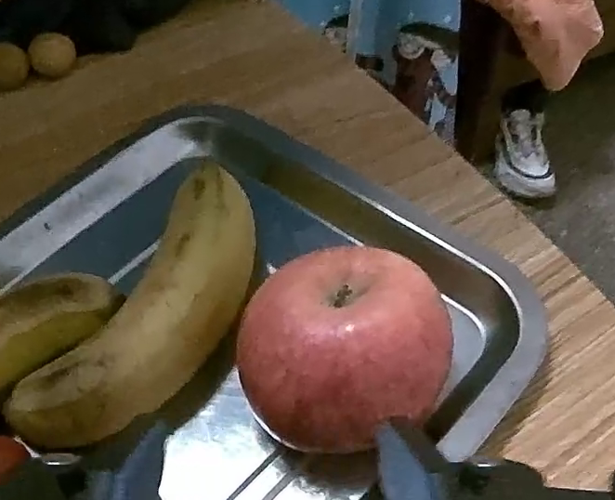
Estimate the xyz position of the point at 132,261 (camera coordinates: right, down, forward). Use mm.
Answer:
(-71, 5, 278)

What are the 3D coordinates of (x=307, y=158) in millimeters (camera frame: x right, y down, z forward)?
(0, -39, 295)

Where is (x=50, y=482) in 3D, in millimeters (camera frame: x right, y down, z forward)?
(-34, 31, 86)

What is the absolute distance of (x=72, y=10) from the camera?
0.37 meters

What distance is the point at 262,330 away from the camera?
0.20 meters

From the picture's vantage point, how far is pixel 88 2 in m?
0.37

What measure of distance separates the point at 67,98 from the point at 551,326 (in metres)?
0.27

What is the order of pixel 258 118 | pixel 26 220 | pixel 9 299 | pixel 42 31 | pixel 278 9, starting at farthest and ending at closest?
pixel 278 9 → pixel 42 31 → pixel 258 118 → pixel 26 220 → pixel 9 299

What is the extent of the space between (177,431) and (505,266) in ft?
0.44

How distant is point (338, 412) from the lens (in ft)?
0.63

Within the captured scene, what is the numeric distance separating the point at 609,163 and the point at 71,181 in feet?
4.33

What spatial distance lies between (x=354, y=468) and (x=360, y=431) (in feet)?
0.10

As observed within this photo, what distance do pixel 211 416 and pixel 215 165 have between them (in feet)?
0.33

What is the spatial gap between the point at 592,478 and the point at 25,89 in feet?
1.11

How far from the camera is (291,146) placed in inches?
11.83

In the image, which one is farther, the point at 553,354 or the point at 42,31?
the point at 42,31

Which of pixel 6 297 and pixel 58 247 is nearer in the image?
pixel 6 297

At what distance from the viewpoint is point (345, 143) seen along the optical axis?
0.32 m

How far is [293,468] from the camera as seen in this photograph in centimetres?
21.9

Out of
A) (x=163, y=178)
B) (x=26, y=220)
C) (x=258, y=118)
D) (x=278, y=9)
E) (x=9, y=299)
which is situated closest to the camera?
(x=9, y=299)

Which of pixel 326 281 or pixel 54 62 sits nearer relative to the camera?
pixel 326 281

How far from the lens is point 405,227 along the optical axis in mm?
270

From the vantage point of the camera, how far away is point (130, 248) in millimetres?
282
